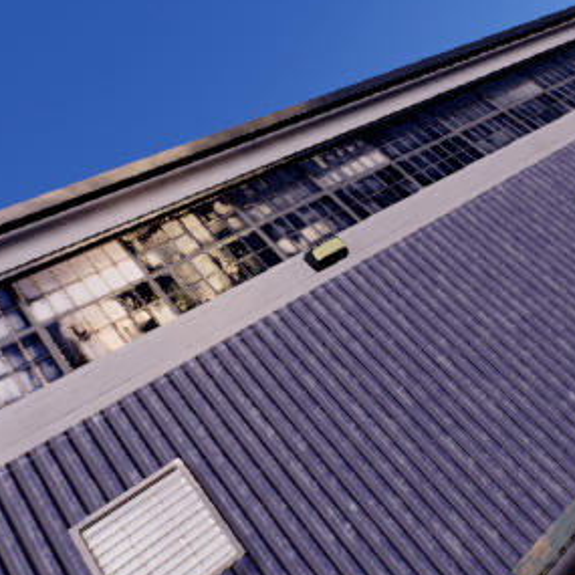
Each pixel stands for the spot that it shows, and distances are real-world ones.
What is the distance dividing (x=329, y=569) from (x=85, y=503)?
2.07 meters

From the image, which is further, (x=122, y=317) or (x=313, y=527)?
(x=122, y=317)

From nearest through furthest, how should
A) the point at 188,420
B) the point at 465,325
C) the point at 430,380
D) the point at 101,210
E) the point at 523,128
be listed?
the point at 188,420 < the point at 430,380 < the point at 465,325 < the point at 101,210 < the point at 523,128

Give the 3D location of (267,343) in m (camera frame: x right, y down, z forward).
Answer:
(-0.19, 0.55, 6.79)

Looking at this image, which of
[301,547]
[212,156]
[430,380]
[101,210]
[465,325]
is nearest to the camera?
[301,547]

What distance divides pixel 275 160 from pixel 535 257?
3.64 m

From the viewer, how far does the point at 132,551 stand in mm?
5428

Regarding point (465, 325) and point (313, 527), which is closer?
point (313, 527)

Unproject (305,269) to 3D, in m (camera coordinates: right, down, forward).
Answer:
(0.23, -0.24, 7.48)

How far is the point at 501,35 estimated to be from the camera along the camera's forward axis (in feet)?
37.3

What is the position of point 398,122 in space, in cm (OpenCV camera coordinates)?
(175, -261, 977)

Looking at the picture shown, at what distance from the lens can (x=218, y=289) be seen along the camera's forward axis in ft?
24.1

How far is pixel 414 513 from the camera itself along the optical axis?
5.83 meters

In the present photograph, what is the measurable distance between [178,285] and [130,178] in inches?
64.0

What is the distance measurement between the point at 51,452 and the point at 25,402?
58 centimetres

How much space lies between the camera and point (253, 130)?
880cm

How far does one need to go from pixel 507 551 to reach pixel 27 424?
4340 mm

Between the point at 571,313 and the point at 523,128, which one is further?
the point at 523,128

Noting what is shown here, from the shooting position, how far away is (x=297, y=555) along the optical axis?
5528mm

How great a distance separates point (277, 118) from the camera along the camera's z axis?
9.01 meters

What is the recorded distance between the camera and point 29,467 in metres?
5.80

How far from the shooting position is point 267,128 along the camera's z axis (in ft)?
29.3

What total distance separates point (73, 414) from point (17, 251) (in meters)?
2.14
